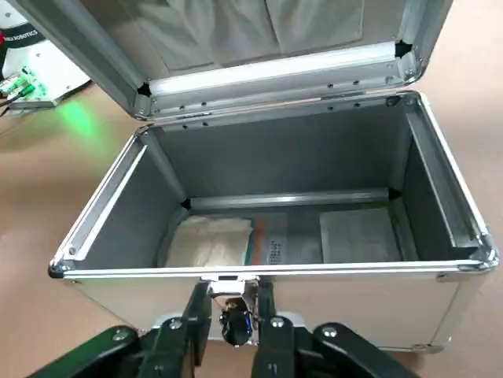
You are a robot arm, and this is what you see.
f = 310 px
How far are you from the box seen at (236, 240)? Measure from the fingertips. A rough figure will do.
Looks like 16cm.

